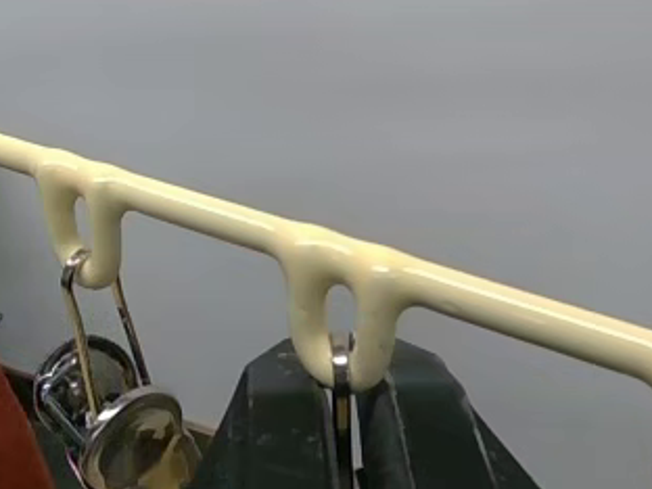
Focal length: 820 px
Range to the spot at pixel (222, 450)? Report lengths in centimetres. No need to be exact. 7
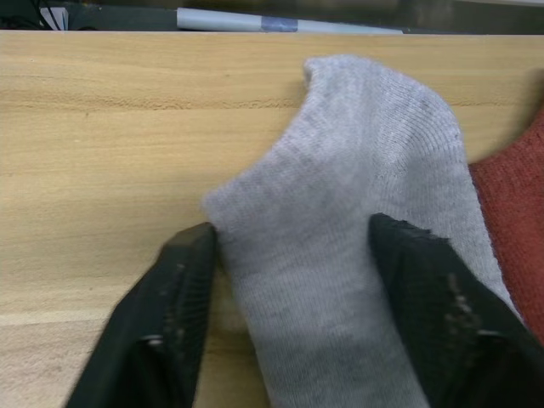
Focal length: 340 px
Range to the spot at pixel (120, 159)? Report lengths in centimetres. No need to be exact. 11
